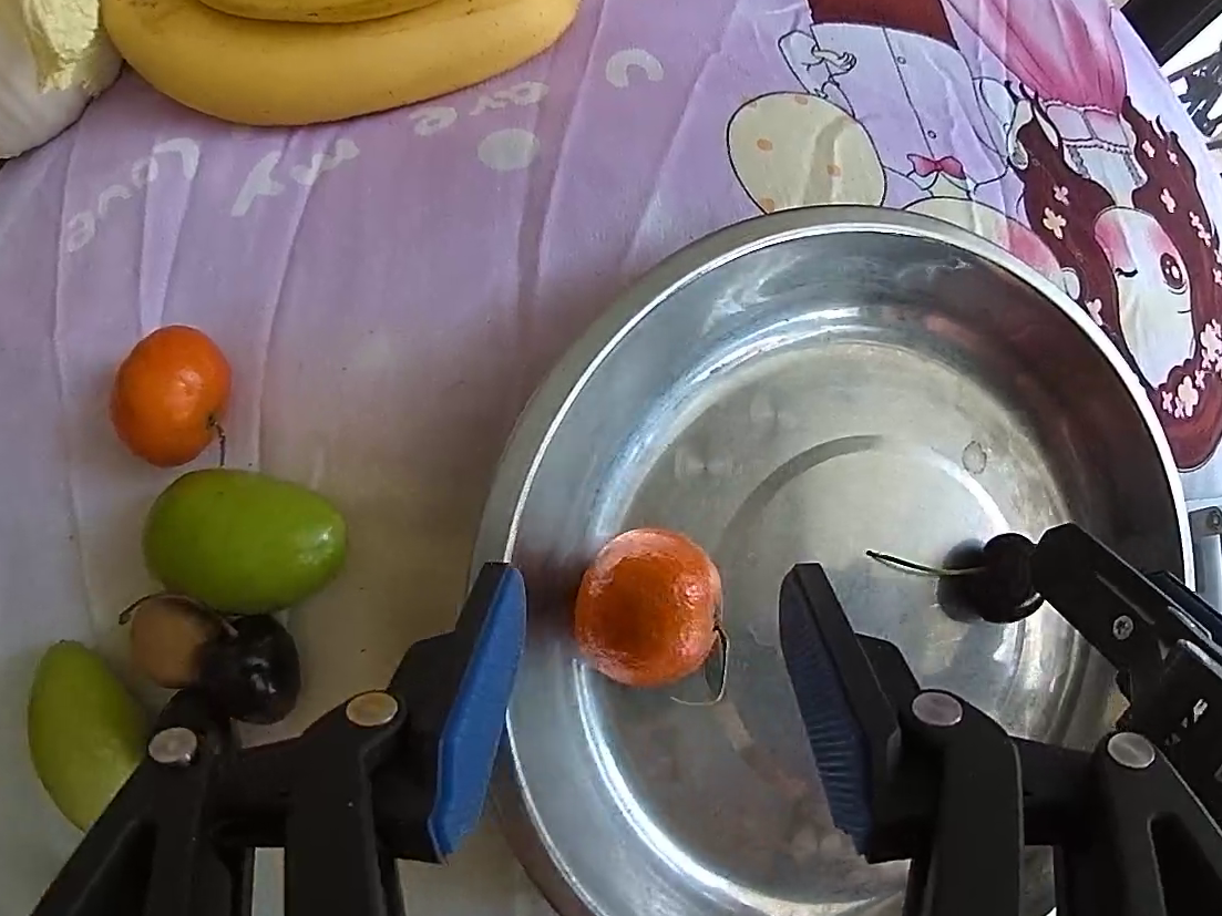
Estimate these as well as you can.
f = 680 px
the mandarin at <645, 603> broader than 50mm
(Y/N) N
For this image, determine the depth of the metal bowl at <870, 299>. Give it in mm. 197mm
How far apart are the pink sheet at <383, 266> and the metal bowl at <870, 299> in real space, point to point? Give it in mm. 144mm
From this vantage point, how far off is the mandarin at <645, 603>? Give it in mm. 141mm
